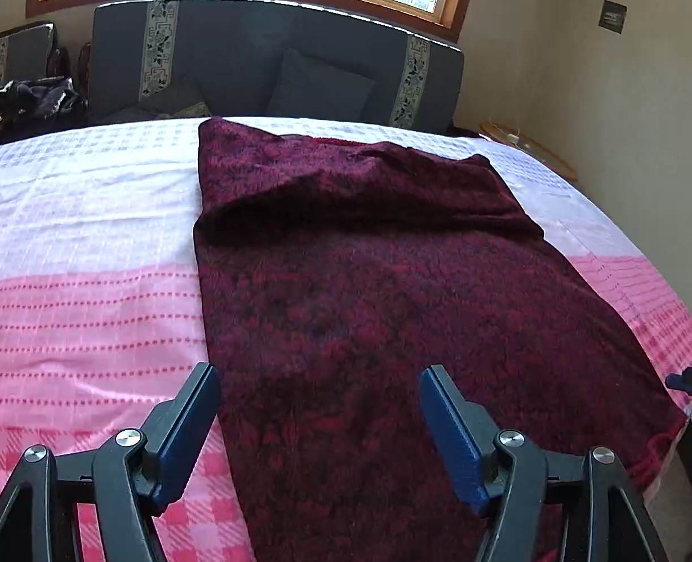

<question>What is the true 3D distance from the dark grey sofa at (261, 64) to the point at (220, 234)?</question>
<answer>95.4 cm.</answer>
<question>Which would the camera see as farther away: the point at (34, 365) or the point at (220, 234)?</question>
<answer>The point at (220, 234).</answer>
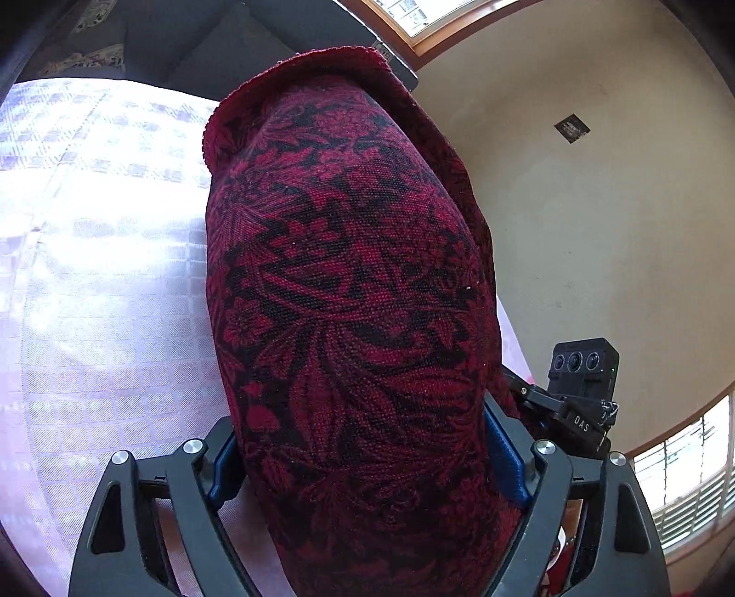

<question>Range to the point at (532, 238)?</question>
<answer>113.3 cm.</answer>
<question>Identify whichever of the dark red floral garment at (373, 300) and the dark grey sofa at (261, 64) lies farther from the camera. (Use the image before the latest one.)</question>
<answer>The dark grey sofa.</answer>
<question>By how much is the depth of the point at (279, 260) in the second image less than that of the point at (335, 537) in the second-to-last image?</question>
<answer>5.3 cm.</answer>
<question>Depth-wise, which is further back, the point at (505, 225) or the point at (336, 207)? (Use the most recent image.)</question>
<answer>The point at (505, 225).</answer>
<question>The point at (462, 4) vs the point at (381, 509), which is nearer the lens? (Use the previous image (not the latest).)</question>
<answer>The point at (381, 509).</answer>
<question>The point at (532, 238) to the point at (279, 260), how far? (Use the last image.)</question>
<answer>137.3 cm.</answer>
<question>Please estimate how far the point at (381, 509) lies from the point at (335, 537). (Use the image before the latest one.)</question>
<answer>2.7 cm.</answer>
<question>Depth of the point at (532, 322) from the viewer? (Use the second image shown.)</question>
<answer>116.4 cm.</answer>
